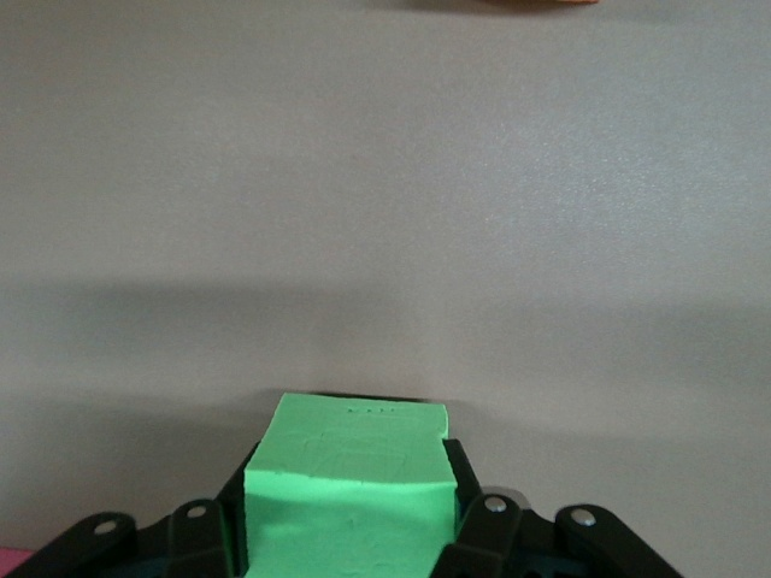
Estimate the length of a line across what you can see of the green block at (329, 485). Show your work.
Real span ~ 5.5 cm
Opposite edges: (245, 485), (455, 485)
Span in pixels = 455 - 245 = 210 px
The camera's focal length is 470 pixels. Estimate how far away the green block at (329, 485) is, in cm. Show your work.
Depth = focal length * real span / span in pixels = 470 * 5.5 / 210 = 12.3 cm
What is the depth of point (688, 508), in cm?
19.5
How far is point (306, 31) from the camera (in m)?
0.178
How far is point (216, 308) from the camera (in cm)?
18.9
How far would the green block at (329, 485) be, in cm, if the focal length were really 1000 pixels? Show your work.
Depth = focal length * real span / span in pixels = 1000 * 5.5 / 210 = 26.2 cm
